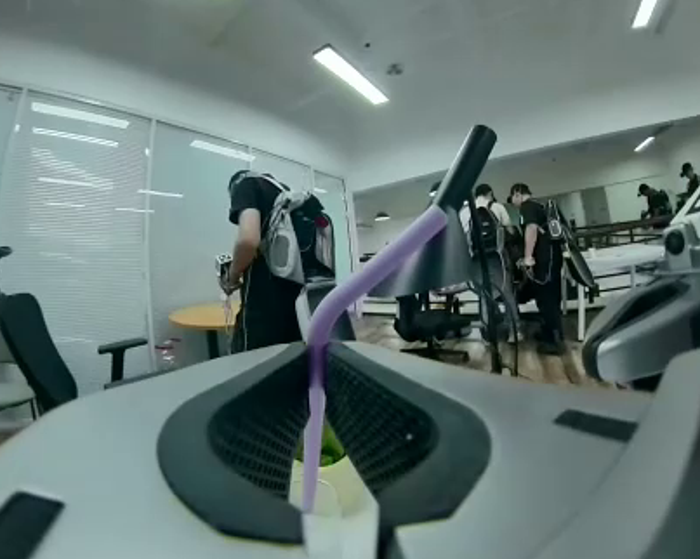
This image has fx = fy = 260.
### Is the camera more than 0.05 m away from the purple straw at pixel (353, 282)? Write 1 for yes and 0 for no.
1

### Find the distance between point (247, 37) and the camera. Use m.
Roughly 1.91 m from the viewpoint.

### What's the depth to point (278, 105), in m?
Looks like 2.84 m.

### Distance from point (278, 105) to the purple straw at pixel (353, 282), in m?
It's about 3.67 m.

